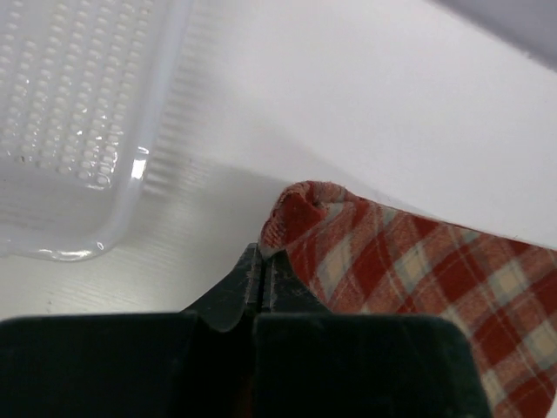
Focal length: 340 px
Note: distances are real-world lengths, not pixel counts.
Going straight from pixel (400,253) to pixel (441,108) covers 160 millimetres.
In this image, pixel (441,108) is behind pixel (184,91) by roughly 51 millimetres.
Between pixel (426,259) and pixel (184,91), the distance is 289 millimetres.
